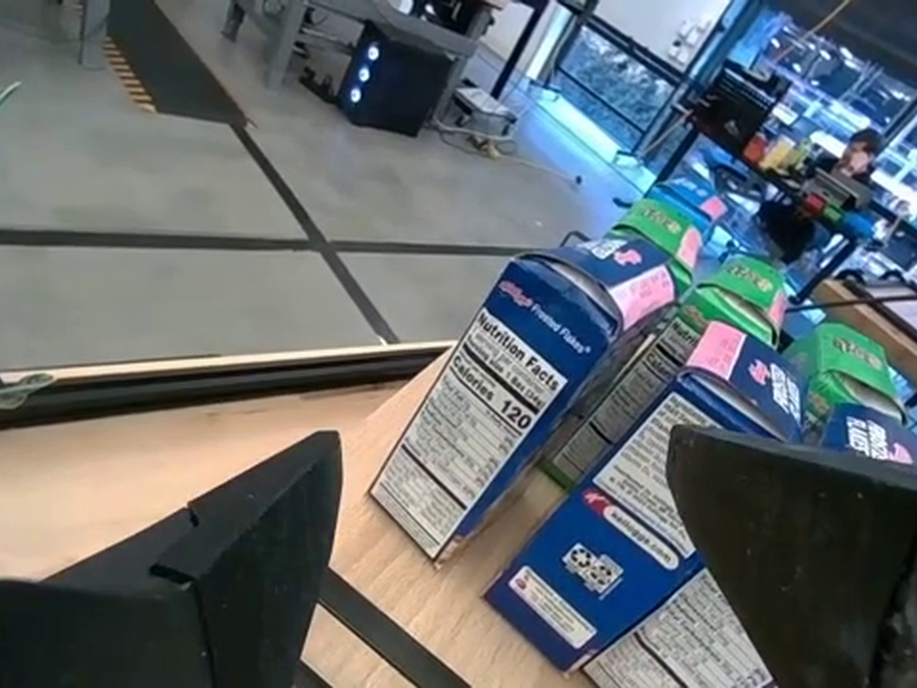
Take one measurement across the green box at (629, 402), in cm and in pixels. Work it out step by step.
Actual size ≈ 14.2 cm
Endpoints: (545, 471), (782, 278)
Apparent size = √((782 − 545)² + (471 − 278)²) = 306 px
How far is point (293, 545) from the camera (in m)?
0.084
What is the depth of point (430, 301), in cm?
188.7
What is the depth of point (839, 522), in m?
0.064
